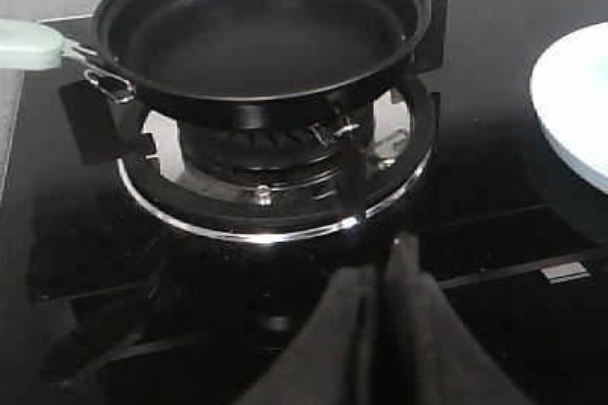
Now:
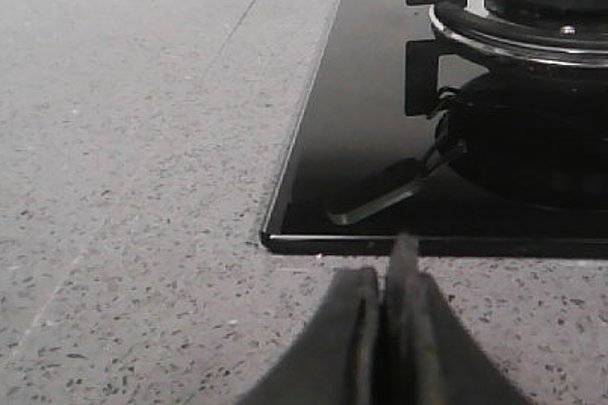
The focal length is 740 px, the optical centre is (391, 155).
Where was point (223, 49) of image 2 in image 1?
out of view
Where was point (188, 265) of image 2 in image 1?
out of view
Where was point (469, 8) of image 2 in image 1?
[160, 154]
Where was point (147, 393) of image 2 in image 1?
out of view
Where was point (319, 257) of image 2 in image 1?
out of view
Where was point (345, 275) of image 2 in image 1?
on the gripper
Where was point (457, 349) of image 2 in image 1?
on the gripper
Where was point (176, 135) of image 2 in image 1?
out of view
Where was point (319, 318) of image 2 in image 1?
on the gripper
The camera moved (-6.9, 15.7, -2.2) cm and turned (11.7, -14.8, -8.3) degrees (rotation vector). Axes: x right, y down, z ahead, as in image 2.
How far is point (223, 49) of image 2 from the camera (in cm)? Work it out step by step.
Match in image 1: out of view, so can't triangulate
Depth by eye ≈ 42.1 cm
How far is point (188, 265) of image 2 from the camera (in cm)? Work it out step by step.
Match in image 1: out of view, so can't triangulate
Depth by eye ≈ 24.1 cm
